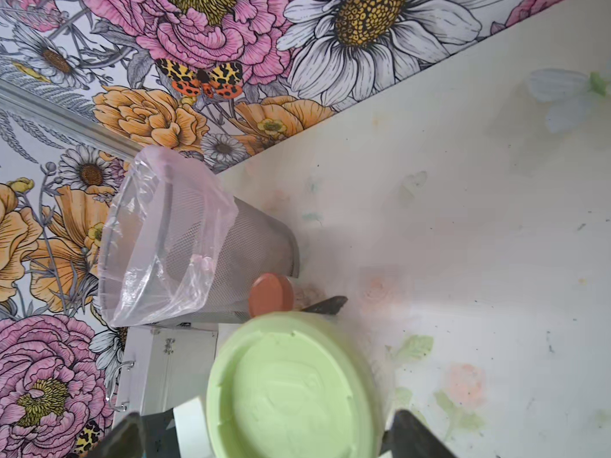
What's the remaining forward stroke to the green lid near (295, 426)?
2.0 centimetres
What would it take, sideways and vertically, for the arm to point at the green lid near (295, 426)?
1.2 centimetres right; 3.0 centimetres down
